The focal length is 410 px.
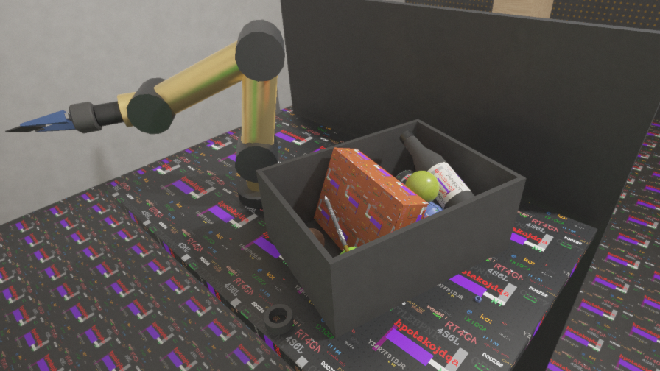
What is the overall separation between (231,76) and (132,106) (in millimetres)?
235

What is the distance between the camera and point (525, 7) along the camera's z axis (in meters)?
2.167

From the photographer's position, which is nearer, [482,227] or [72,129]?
[482,227]

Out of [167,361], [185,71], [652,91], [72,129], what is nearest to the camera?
[652,91]

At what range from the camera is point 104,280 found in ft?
6.763

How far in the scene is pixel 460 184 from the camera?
762 mm

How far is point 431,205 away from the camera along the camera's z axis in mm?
766

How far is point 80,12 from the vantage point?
2375 mm

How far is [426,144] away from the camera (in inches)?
36.85

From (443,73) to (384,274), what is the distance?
1.867 ft

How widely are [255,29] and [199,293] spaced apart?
151.8cm

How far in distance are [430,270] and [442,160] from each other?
221mm

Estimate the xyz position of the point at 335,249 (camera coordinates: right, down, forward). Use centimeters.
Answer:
(1.1, 13.2, 84.4)

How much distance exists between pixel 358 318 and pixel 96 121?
689 millimetres

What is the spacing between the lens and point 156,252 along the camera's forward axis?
2.218 meters

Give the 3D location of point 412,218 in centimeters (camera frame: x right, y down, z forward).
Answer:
(14.1, 5.7, 69.4)

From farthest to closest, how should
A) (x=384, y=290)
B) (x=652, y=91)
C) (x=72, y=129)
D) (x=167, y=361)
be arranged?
(x=167, y=361), (x=72, y=129), (x=652, y=91), (x=384, y=290)

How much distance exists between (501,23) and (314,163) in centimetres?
48.5

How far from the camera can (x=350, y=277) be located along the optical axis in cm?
61.5

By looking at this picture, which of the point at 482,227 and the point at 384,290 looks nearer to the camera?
the point at 384,290

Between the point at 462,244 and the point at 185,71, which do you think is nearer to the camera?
the point at 462,244

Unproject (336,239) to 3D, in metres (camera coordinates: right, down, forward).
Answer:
(0.013, 0.110, 0.826)

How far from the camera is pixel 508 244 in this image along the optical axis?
2.672 ft
